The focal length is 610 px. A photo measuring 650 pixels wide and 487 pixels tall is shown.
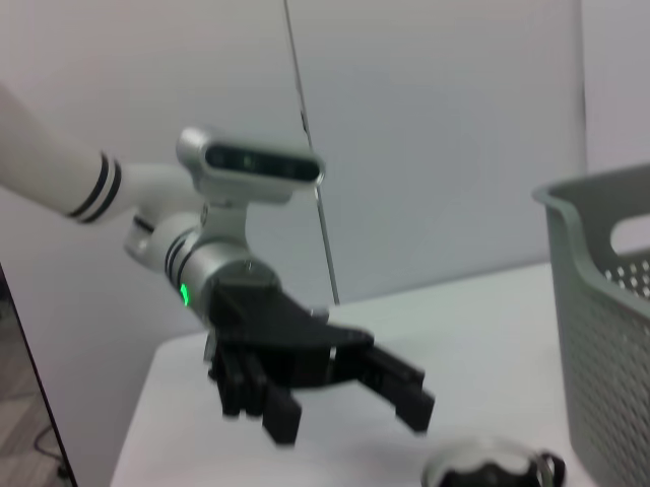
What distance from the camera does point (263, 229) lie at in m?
0.763

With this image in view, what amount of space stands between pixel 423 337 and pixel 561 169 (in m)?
0.304

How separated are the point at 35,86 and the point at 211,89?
19.0 cm

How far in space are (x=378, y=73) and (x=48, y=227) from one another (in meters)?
0.427

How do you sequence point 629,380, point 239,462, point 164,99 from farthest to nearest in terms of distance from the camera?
point 164,99, point 239,462, point 629,380

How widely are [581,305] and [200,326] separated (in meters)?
0.526

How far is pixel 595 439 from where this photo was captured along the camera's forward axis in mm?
388

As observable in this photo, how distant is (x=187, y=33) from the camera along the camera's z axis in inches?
27.14

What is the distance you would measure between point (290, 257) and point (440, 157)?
0.738 ft

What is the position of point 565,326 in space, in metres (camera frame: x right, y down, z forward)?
(0.151, 0.051, 0.400)

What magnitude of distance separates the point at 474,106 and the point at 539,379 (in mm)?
359

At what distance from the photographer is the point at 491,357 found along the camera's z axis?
60.1 centimetres

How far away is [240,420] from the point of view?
57.3 cm

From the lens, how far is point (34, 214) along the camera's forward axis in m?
0.717

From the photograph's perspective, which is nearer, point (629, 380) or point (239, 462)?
point (629, 380)

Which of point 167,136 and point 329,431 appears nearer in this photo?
point 329,431

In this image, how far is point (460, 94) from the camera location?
750 mm

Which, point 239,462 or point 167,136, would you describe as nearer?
point 239,462

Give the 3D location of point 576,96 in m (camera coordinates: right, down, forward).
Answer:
(0.304, -0.187, 0.772)

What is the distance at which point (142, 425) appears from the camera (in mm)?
599

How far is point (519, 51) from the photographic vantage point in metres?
0.746

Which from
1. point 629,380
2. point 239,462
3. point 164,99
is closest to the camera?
point 629,380

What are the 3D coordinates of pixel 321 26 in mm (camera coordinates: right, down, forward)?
(-12, -252, 706)
